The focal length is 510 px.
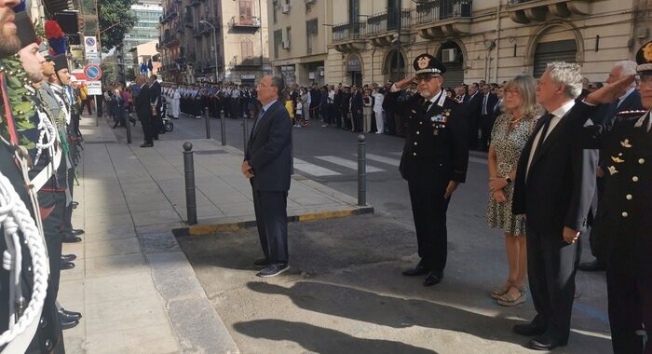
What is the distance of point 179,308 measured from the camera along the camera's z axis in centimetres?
403

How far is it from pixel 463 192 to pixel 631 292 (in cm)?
579

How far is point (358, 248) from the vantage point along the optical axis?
224 inches

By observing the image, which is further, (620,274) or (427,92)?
(427,92)

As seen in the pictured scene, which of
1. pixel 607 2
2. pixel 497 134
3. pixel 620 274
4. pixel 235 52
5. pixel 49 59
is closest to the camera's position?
pixel 620 274

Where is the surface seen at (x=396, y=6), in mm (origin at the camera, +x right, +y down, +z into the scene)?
(3558, -8649, 25688)

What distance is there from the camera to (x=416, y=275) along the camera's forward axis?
484 cm

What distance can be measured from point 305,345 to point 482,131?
452 inches

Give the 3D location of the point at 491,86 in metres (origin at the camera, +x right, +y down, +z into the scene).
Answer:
(4.67, -2.57, 14.34)

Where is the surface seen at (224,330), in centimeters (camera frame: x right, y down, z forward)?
(-75, 112, 372)

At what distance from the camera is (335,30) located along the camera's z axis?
31.1 meters

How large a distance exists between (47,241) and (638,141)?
11.2 ft

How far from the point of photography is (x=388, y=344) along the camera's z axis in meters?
3.61

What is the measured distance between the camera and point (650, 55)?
8.20 feet

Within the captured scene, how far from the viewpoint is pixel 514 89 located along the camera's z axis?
394 centimetres

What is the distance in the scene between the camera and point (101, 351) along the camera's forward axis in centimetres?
336

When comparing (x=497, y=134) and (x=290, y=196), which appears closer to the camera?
(x=497, y=134)

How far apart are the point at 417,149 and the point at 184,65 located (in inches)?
2831

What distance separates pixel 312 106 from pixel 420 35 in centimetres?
672

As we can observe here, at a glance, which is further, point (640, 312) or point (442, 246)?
point (442, 246)

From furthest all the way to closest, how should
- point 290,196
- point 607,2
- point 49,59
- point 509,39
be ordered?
point 509,39 > point 607,2 > point 290,196 > point 49,59

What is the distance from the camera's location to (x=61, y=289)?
4.35 m

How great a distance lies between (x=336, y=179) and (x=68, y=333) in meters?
6.86
